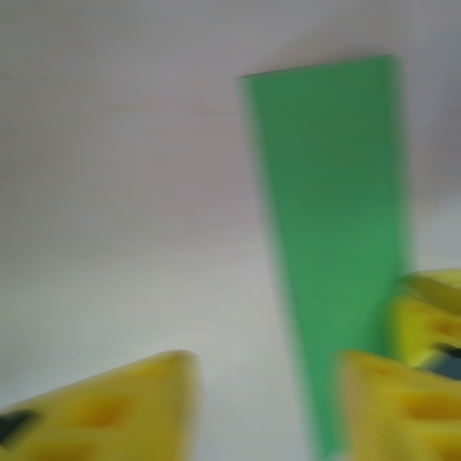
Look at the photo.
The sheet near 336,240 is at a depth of 7.2in.
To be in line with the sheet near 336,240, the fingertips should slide 1.4in to the right.
